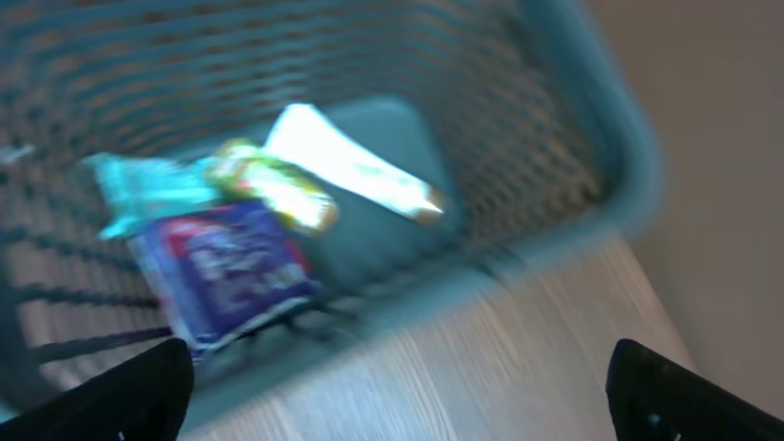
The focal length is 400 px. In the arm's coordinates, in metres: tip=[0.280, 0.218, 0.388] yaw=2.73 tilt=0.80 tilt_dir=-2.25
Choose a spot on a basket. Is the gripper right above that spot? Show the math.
Basket: pixel (472, 86)
Where the gripper would land: (328, 352)
Error right in the picture ≈ 0.152 m
Error up in the picture ≈ 0.274 m
Picture right, in the arm's axes = (cos(yaw), sin(yaw)) = (cos(2.73), sin(2.73)) = (-0.916, 0.400)
Picture up, in the arm's axes = (-sin(yaw), cos(yaw)) = (-0.400, -0.916)
Move = error right * picture right + error up * picture up = 0.152 * (-0.916, 0.400) + 0.274 * (-0.400, -0.916) = (-0.249, -0.190) m
Target = tip + move = (0.280, 0.218) + (-0.249, -0.190) = (0.031, 0.028) m
Distance to move = sqrt((-0.249)^2 + (-0.190)^2) = 0.313 m
Lined up (within 0.02 m)? 0.313 >= 0.02, so no
